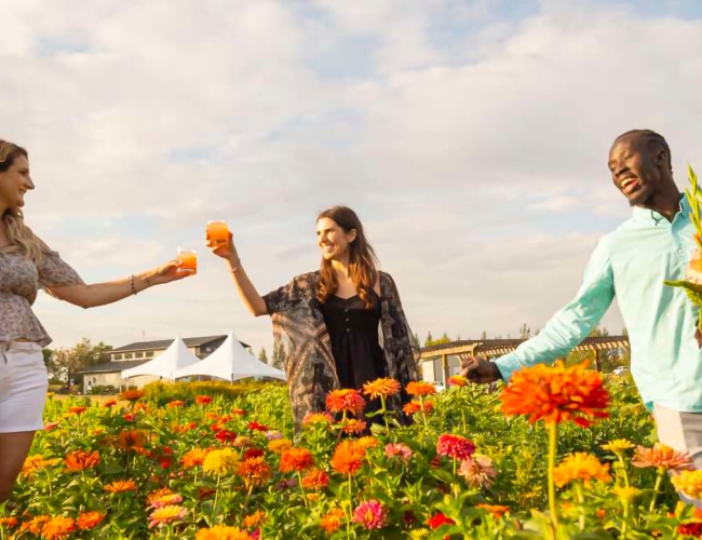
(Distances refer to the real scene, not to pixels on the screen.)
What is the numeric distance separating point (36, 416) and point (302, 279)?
166cm

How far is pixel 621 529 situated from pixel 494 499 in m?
0.70

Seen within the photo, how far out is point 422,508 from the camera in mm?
2176

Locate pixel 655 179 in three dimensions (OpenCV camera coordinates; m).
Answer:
(1.13, -0.34, 2.75)

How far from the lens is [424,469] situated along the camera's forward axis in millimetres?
2396

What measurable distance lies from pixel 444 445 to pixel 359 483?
45 cm

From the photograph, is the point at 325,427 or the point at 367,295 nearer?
the point at 325,427

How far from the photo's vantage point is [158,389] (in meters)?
15.7

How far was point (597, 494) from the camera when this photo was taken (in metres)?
2.04

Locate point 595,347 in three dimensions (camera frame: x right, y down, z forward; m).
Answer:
(3.68, 1.16, 11.09)

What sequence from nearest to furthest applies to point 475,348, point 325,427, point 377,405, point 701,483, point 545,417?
point 545,417
point 701,483
point 325,427
point 377,405
point 475,348

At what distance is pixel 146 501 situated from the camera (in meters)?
3.10

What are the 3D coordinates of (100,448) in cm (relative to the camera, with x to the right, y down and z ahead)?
(-109, 78, 321)

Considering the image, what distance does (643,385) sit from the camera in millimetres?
2773

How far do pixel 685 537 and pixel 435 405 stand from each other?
3437 mm

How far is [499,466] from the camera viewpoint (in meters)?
2.45

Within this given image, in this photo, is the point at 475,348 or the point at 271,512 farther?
the point at 475,348

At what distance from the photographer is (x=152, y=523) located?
222cm

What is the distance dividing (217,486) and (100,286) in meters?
1.81

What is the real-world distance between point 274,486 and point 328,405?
0.41 m

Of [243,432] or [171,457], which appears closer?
[171,457]

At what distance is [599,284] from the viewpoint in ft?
9.54

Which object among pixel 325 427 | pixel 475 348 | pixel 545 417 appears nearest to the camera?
pixel 545 417
